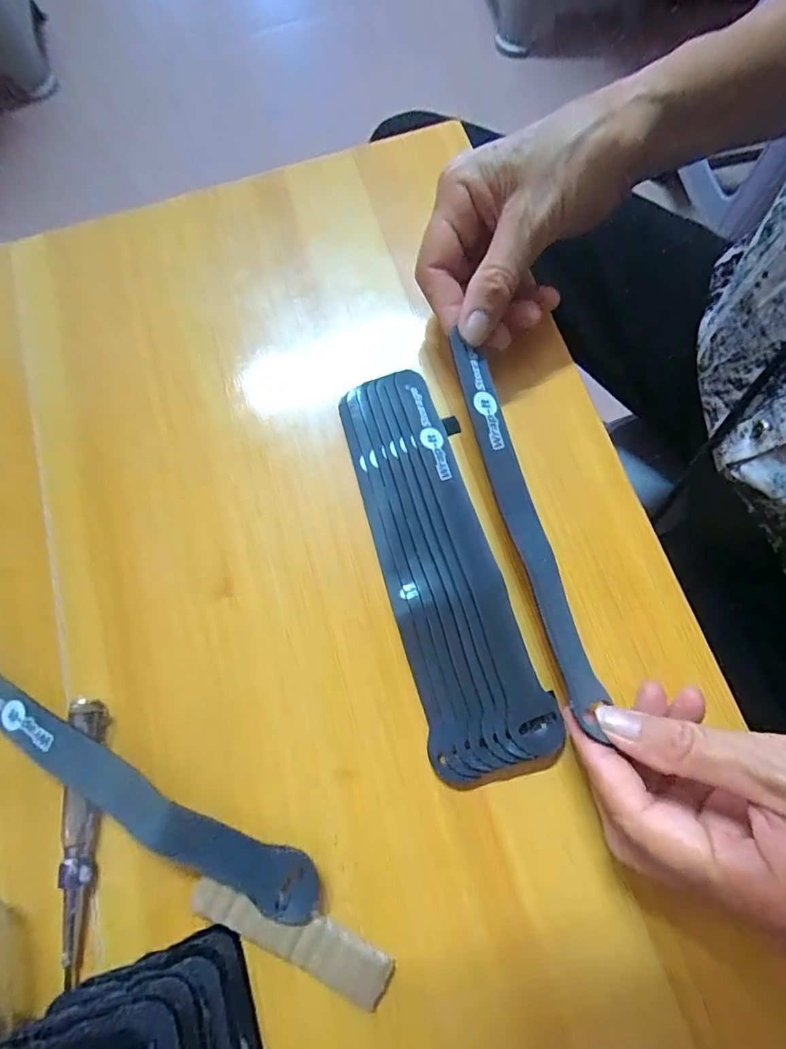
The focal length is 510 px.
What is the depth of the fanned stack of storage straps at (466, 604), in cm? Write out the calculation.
Endpoints: (391, 373), (506, 778)
True size ≈ 21.0 cm
Size in the image = √((506 − 391)² + (778 − 373)²) = 421 px
Depth = focal length × true size / size in the image = 510 × 21.0 / 421 = 25.4 cm
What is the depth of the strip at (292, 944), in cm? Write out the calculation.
Endpoints: (197, 881), (387, 989)
True size ≈ 9.1 cm
Size in the image = √((387 − 197)² + (989 − 881)²) = 219 px
Depth = focal length × true size / size in the image = 510 × 9.1 / 219 = 21.2 cm
